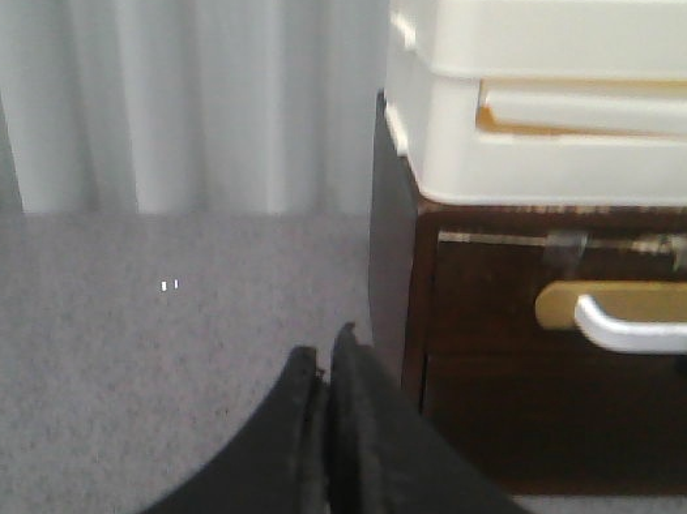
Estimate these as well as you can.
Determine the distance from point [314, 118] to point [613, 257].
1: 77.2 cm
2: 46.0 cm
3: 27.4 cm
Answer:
2
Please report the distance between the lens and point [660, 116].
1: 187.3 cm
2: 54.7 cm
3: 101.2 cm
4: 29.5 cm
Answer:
4
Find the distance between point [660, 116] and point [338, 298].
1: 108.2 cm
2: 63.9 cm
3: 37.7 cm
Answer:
3
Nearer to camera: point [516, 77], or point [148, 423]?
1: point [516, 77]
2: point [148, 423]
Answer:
1
